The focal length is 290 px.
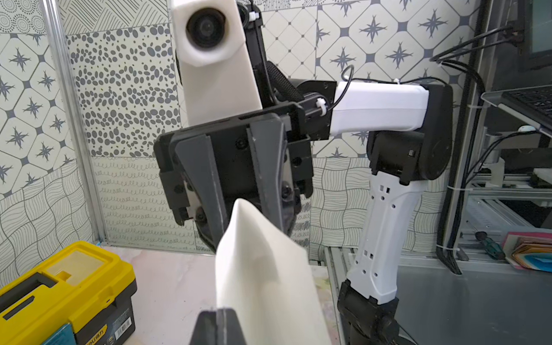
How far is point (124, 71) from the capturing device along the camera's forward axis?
2.424 ft

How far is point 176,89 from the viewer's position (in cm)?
75.2

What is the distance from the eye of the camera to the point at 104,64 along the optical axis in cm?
73.5

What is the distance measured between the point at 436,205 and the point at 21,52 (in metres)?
1.109

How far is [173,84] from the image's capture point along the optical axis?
29.41 inches

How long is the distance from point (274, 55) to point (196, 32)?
606 millimetres

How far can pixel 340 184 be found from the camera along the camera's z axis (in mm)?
836

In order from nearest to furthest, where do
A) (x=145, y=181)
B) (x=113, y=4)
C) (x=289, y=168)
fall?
(x=289, y=168)
(x=113, y=4)
(x=145, y=181)

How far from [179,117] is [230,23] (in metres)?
0.688

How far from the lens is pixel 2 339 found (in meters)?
0.360

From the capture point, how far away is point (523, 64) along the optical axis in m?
0.541

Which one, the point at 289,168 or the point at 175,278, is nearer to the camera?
the point at 289,168

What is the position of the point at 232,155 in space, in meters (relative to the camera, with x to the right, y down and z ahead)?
(-0.029, -0.010, 0.180)

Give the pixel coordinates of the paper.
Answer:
[269,291]

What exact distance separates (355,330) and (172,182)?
1.609 ft

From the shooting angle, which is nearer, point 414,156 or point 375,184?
point 414,156

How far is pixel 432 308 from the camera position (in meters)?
0.729

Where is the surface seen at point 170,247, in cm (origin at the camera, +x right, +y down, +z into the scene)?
(-36.0, 23.8, 94.4)
